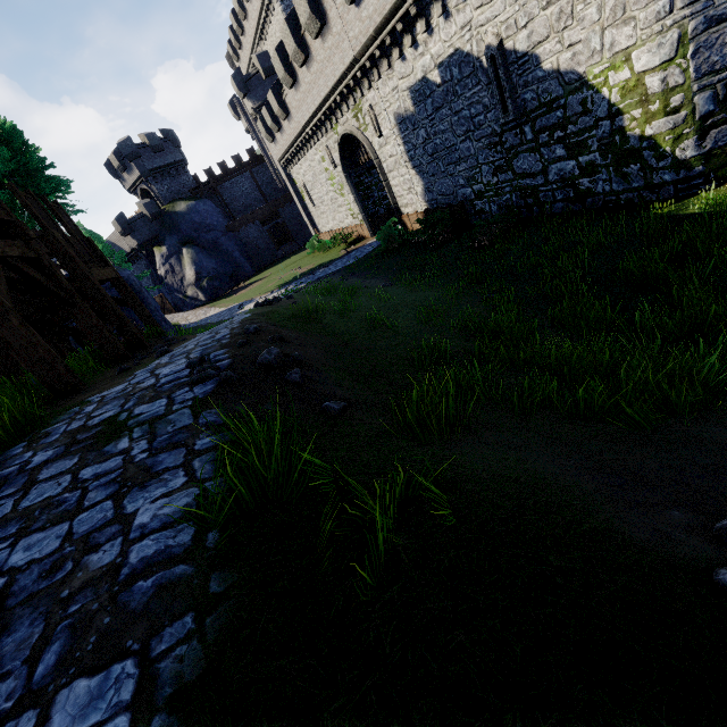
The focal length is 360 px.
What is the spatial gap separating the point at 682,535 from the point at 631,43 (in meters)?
11.8

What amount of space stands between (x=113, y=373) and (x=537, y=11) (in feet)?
45.5

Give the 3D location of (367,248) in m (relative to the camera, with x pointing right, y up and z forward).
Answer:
(0.26, 7.55, 23.81)

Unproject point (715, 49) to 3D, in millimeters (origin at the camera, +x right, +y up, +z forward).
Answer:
(7647, 6831, 7906)

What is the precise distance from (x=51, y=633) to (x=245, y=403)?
205cm

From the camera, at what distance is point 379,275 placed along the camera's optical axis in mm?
16172

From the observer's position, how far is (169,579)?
185cm

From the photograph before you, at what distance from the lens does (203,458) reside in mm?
2850

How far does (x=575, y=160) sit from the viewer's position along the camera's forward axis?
1127 centimetres

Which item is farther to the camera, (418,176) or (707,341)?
(418,176)

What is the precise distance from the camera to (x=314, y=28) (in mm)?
17312

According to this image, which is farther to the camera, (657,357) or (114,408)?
(657,357)

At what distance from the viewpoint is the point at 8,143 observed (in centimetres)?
2059

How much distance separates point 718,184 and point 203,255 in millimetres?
40238

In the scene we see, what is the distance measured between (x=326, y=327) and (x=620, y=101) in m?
9.95

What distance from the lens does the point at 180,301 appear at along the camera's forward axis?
132 feet

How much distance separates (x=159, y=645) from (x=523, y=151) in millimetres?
15387

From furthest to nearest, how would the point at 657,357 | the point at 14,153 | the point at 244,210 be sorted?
1. the point at 244,210
2. the point at 14,153
3. the point at 657,357

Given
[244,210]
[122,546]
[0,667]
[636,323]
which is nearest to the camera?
[0,667]

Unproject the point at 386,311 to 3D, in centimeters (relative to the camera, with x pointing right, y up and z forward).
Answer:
(59, 130, 916)

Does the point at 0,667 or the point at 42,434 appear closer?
the point at 0,667

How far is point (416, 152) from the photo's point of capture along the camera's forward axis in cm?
1745

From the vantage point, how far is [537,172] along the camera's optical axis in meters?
12.6
